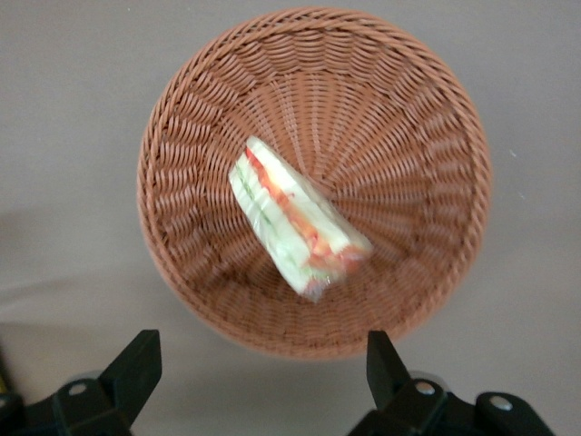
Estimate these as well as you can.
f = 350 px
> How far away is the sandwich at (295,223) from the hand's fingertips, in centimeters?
9.5 cm
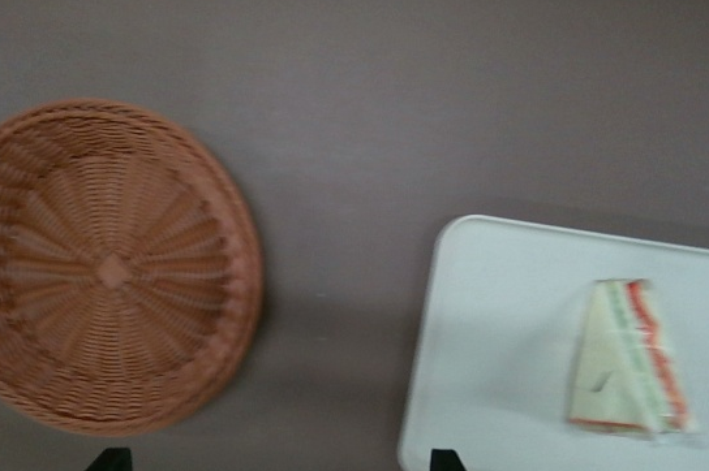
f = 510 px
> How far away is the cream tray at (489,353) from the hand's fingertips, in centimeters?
36.3 cm
